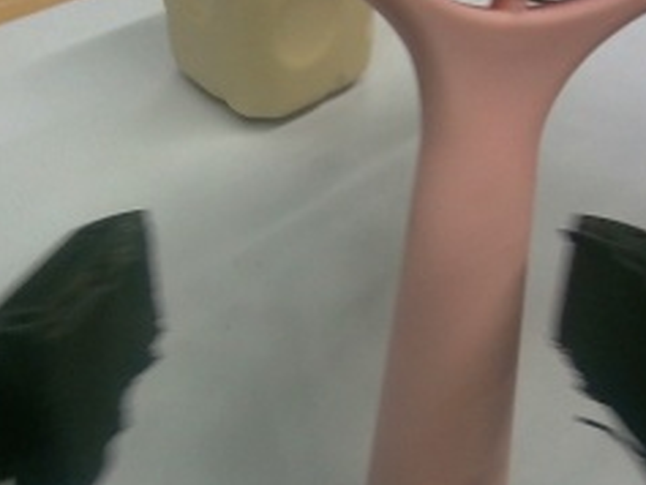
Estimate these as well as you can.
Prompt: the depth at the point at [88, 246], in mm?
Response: About 83 mm.

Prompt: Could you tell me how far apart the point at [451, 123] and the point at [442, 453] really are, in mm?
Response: Best guess: 56 mm.

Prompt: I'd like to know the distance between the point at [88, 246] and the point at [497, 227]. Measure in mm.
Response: It comes to 62 mm.

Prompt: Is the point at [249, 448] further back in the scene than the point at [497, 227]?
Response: Yes.

